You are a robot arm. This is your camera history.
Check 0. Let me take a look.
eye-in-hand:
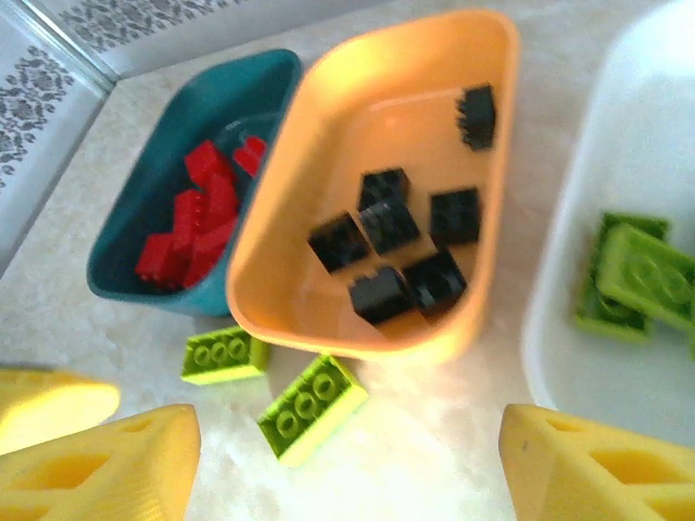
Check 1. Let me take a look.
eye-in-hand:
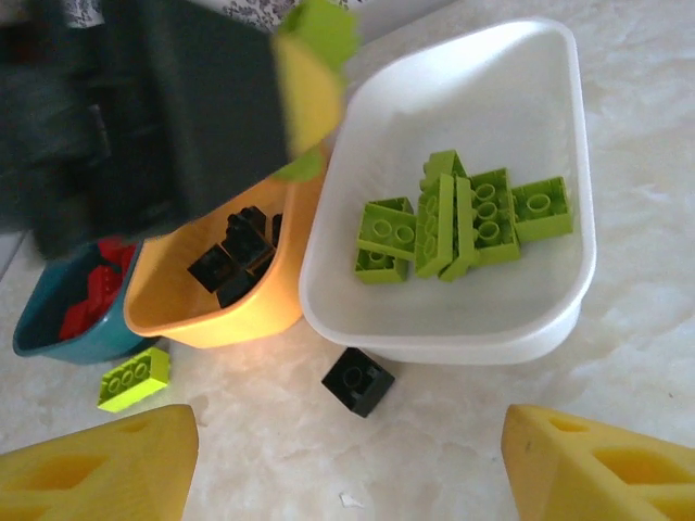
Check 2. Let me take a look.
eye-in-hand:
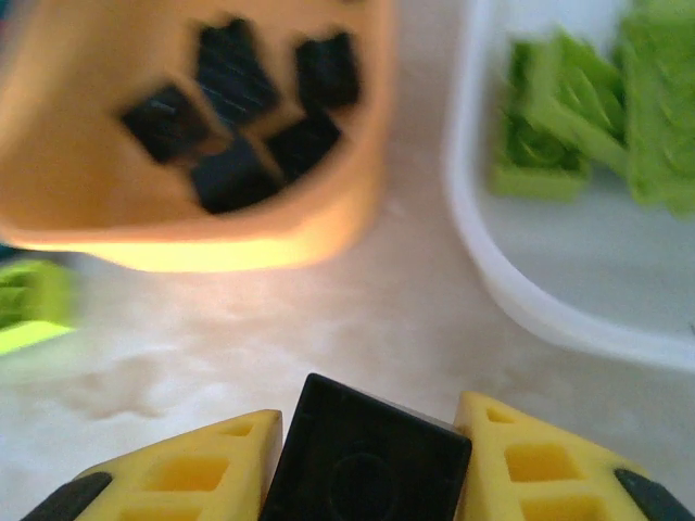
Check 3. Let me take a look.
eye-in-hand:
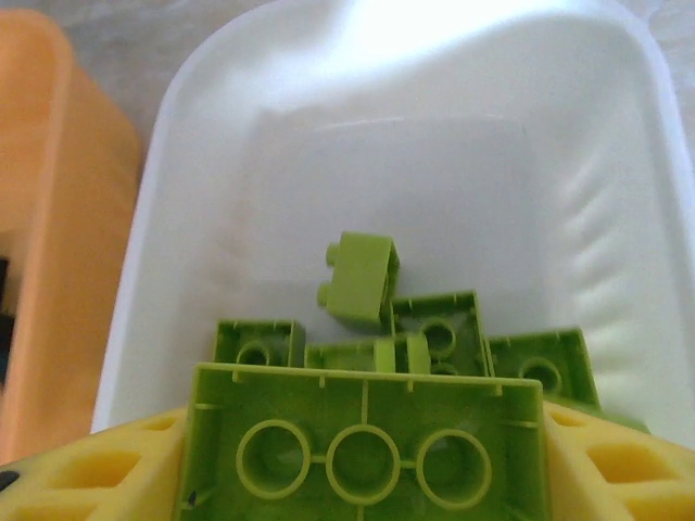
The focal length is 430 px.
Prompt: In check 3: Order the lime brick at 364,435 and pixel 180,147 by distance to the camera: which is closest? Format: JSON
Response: {"estimate": "lime brick at 364,435"}

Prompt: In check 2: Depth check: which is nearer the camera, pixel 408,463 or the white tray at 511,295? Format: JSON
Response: {"estimate": "pixel 408,463"}

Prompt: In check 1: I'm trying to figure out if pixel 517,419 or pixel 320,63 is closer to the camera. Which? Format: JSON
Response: {"estimate": "pixel 517,419"}

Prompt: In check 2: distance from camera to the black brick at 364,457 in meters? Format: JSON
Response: {"estimate_m": 0.070}

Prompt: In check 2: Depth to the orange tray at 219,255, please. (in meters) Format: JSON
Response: {"estimate_m": 0.143}

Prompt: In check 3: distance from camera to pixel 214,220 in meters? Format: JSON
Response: {"estimate_m": 0.179}

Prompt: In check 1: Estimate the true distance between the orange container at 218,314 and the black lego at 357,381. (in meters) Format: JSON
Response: {"estimate_m": 0.103}

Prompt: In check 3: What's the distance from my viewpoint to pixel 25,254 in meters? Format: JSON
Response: {"estimate_m": 0.224}

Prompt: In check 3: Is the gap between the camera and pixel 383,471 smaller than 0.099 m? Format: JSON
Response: {"estimate": true}

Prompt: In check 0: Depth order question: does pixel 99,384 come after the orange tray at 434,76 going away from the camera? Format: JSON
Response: {"estimate": false}

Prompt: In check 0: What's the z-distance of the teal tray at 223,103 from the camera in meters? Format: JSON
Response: {"estimate_m": 0.437}

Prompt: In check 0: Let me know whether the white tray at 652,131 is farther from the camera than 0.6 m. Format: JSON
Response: {"estimate": false}

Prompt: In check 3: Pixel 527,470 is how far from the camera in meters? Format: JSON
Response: {"estimate_m": 0.070}

